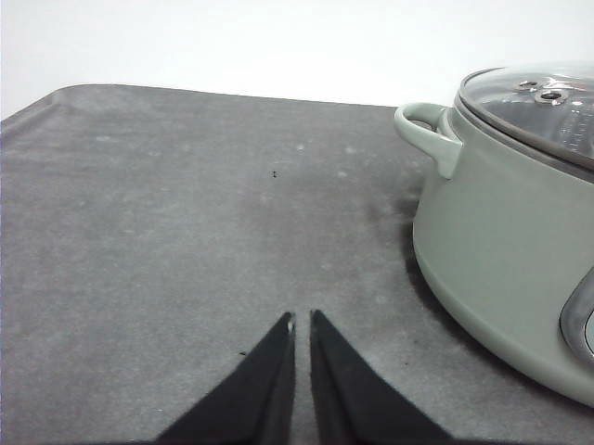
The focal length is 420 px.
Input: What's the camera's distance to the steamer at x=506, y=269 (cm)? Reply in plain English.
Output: The camera is separated from the steamer at x=506, y=269 by 23.2 cm.
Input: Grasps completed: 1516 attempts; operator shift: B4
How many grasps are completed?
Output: 1516 grasp attempts have been completed.
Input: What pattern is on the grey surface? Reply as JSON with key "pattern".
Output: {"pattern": "mottled"}
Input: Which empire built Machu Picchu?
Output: The Inca Empire
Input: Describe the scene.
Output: A pale green pot with a clear lid and a side handle sits at the right, partly out of frame. It stands on a mostly empty dark grey surface with a plain pale background behind. Two dark gripper fingers reach in from the bottom edge.
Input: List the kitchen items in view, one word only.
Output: Pot
